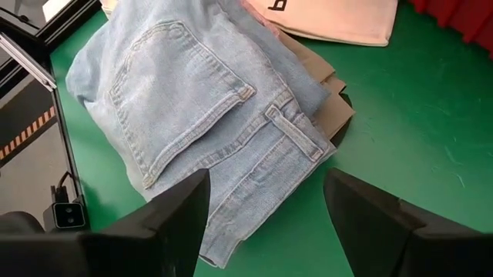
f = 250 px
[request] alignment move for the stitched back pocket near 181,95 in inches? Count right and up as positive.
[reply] [-3.2, 0.2]
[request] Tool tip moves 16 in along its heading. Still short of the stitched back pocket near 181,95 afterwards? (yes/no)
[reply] no
